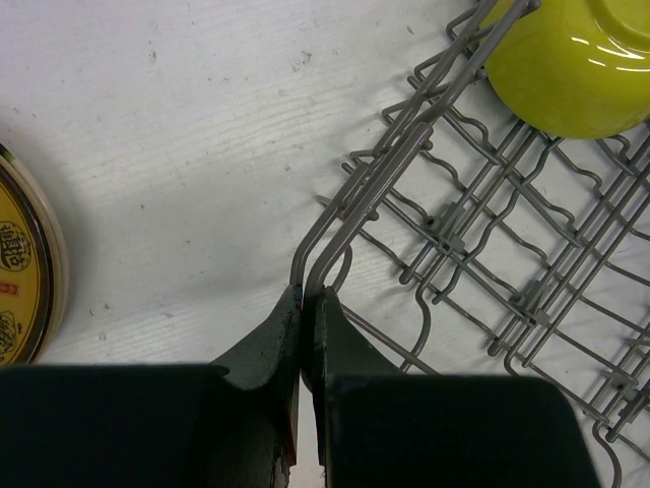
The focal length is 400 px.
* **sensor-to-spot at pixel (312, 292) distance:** 13.3 cm.
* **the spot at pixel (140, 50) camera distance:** 18.5 cm.
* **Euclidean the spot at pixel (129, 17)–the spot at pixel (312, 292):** 15.8 cm.
